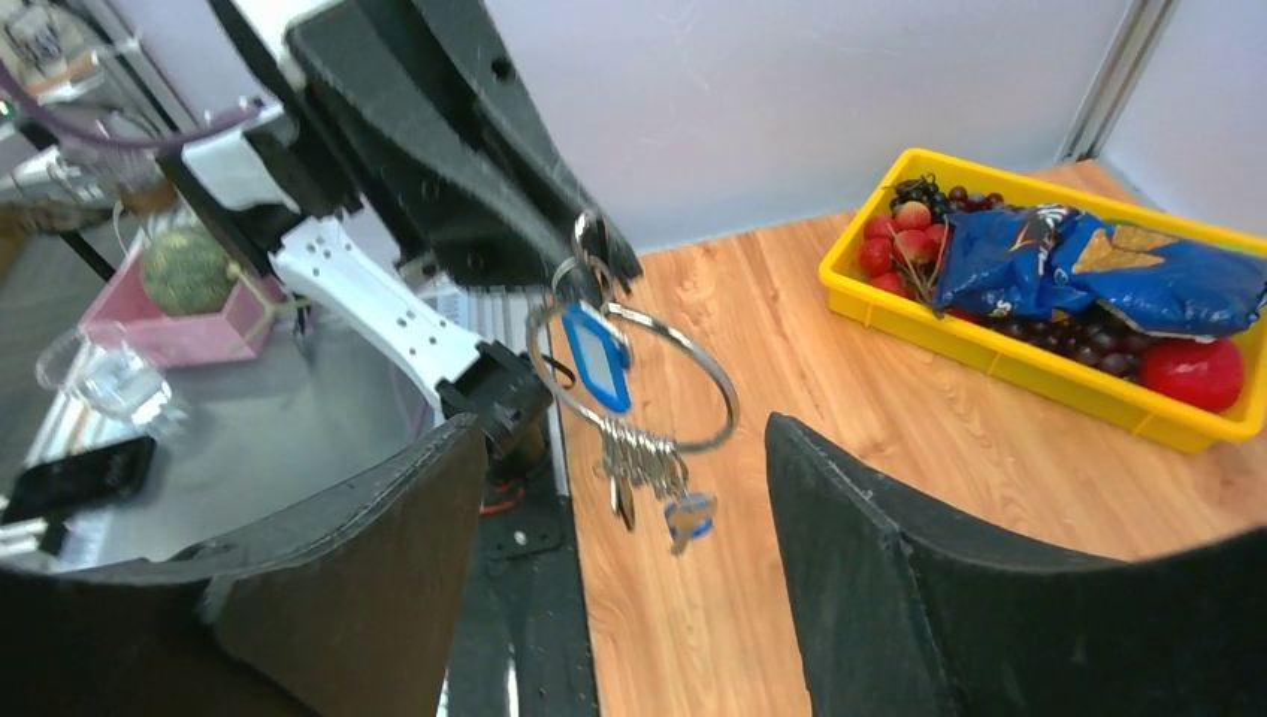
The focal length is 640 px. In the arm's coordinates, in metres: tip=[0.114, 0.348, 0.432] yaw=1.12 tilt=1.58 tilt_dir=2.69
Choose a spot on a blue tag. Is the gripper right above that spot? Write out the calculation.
Blue tag: at (599, 350)
Going straight down, the gripper lands: below the image
Offset right in the image ~ -0.006 m
Offset up in the image ~ 0.047 m
Image right, in the arm's axes = (cos(yaw), sin(yaw)) = (cos(1.12), sin(1.12)) = (0.436, 0.900)
Image up, in the arm's axes = (-sin(yaw), cos(yaw)) = (-0.900, 0.436)
Move = offset right * image right + offset up * image up = -0.006 * (0.436, 0.900) + 0.047 * (-0.900, 0.436) = (-0.045, 0.015) m
Target = tip + move = (0.114, 0.348) + (-0.045, 0.015) = (0.069, 0.363) m
Length of the move = sqrt((-0.045)**2 + 0.015**2) = 0.047 m
Lined up (within 0.02 m)? 0.047 >= 0.02, so no
